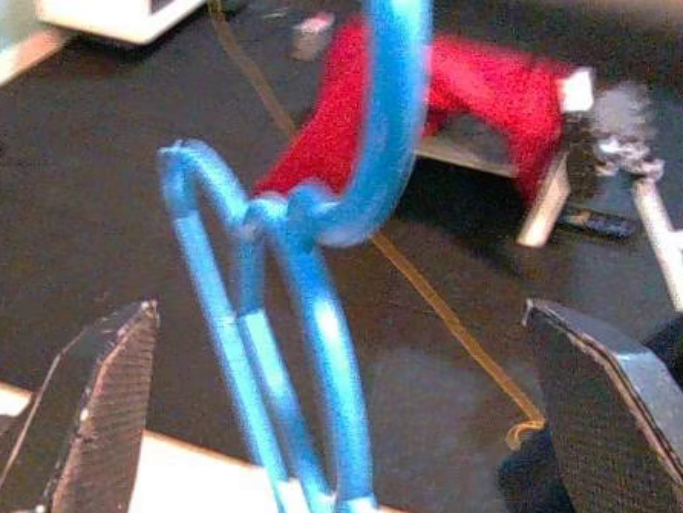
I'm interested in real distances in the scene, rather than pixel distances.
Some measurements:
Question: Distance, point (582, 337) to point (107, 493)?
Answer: 7.1 cm.

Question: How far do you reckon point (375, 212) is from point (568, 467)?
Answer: 5.0 cm.

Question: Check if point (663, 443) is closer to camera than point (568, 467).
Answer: Yes.

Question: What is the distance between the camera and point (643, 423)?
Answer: 7.9 cm.

